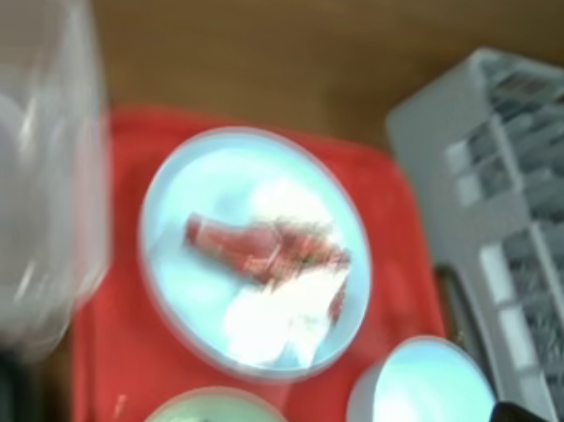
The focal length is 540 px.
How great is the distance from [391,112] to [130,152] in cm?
27.3

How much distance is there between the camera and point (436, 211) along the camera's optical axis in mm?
490

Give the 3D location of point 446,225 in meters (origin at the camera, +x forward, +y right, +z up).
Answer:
(0.480, 0.140, -0.013)

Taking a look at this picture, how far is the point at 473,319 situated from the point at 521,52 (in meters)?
0.47

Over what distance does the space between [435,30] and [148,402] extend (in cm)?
54.3

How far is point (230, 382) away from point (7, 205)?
18.1 centimetres

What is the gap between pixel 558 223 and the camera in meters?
0.59

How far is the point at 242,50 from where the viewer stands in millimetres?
485

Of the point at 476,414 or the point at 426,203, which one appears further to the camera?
the point at 426,203

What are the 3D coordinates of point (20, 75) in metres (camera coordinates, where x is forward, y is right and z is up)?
(0.347, -0.174, 0.090)

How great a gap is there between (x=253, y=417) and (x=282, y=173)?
0.19 m

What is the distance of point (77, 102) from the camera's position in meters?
0.27

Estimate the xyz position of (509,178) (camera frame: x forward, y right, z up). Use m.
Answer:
(0.440, 0.176, 0.024)

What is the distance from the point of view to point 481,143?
0.46 meters

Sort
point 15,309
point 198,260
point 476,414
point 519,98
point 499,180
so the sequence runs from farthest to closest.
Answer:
point 519,98 > point 499,180 > point 476,414 > point 198,260 > point 15,309

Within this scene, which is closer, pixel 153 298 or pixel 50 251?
pixel 50 251

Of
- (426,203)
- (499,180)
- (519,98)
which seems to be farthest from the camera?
(519,98)

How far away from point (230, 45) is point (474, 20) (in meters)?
0.36

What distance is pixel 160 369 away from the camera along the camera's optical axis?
0.33 meters

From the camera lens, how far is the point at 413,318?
0.46 metres

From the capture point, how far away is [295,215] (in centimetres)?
43.2

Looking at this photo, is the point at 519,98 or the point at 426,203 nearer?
the point at 426,203

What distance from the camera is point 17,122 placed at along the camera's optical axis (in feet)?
1.11
